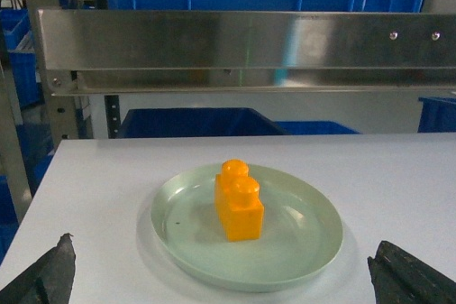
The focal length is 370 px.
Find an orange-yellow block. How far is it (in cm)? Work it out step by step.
Position in the image: (239, 202)
Endpoints: (234, 159), (242, 240)
Size in the image = √((242 - 234)² + (240 - 159)²) = 81 px
True size ≈ 7.7 cm
Depth = focal length × true size / size in the image = 370 × 7.7 / 81 = 35.2 cm
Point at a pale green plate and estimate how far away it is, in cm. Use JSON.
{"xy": [297, 234], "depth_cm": 34.9}
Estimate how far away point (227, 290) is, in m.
0.298
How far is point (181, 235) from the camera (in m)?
0.346
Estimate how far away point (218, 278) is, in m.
0.292
